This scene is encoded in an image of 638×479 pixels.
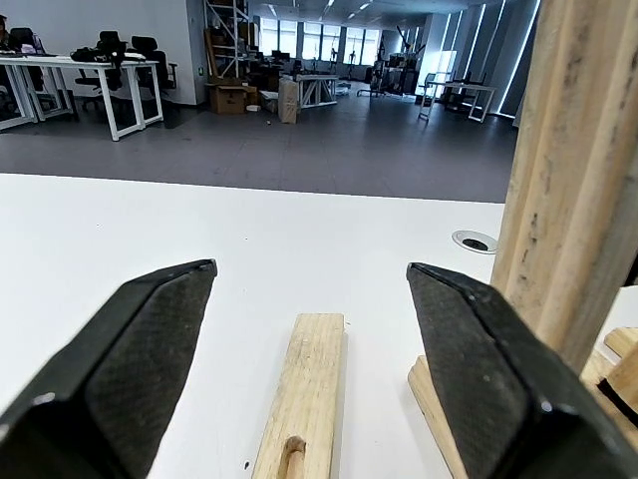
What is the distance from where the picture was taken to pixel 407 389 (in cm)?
20.6

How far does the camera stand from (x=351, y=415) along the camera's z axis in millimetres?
188

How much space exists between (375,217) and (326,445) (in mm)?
325

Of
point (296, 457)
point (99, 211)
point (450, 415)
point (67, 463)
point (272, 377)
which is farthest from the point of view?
point (99, 211)

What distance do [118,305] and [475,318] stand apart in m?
0.07

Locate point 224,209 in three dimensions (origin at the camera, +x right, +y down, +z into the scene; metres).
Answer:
(-0.128, -0.063, 0.408)

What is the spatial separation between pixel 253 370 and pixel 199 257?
0.499 ft

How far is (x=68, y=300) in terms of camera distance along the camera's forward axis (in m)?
0.25

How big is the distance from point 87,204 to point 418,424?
441 mm

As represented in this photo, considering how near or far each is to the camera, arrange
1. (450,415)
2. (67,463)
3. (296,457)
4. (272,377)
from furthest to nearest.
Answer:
(272,377) → (296,457) → (450,415) → (67,463)

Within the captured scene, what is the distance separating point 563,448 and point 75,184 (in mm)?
559

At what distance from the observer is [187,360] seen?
3.16 inches

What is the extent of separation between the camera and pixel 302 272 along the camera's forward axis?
1.006ft

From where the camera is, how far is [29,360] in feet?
0.66

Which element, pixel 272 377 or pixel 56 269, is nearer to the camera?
pixel 272 377

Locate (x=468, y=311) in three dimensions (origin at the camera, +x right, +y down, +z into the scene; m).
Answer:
(0.032, 0.012, 0.065)

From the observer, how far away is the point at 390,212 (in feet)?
1.48

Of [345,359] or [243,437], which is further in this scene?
[345,359]

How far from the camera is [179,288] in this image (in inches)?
3.05

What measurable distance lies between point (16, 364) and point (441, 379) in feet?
0.87

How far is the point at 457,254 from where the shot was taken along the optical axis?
36.4 cm

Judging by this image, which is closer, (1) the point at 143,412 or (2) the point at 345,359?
(1) the point at 143,412

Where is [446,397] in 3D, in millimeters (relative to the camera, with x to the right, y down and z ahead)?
(31, 34, 73)
